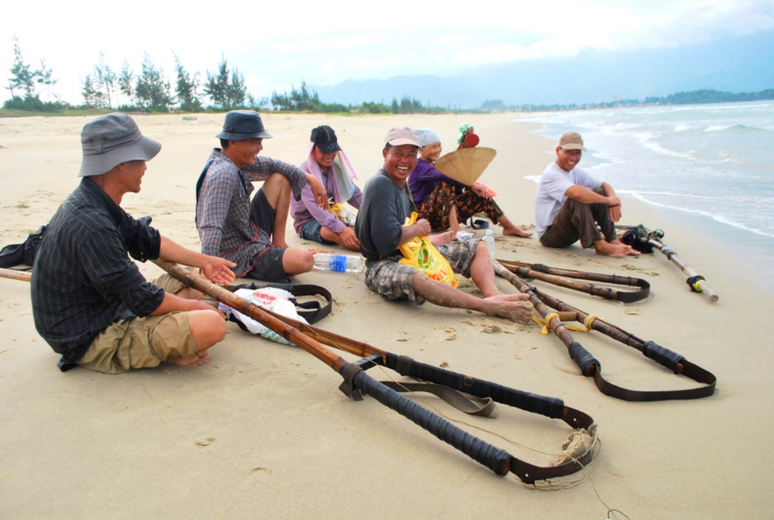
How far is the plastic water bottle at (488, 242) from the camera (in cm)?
488.7
